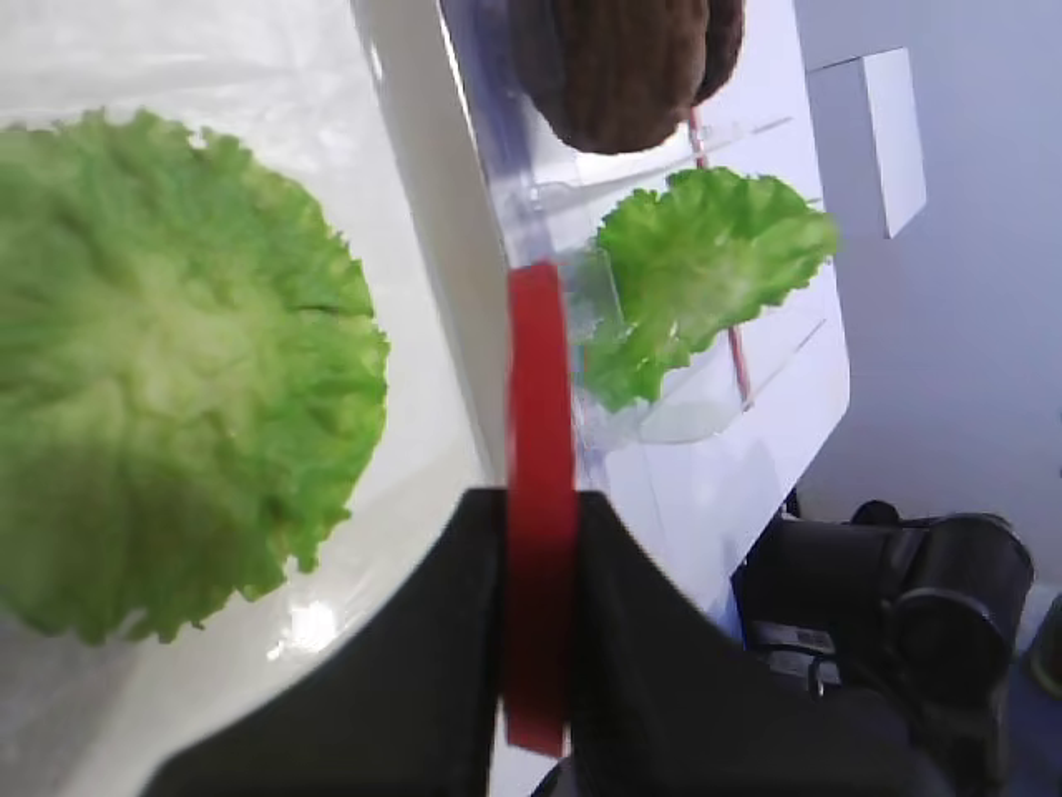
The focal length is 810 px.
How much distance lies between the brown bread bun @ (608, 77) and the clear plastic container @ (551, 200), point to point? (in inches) Around 2.3 inches, point to point.
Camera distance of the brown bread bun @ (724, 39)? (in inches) That's 10.9 inches.
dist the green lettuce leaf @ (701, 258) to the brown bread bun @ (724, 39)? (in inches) They're about 3.2 inches apart.
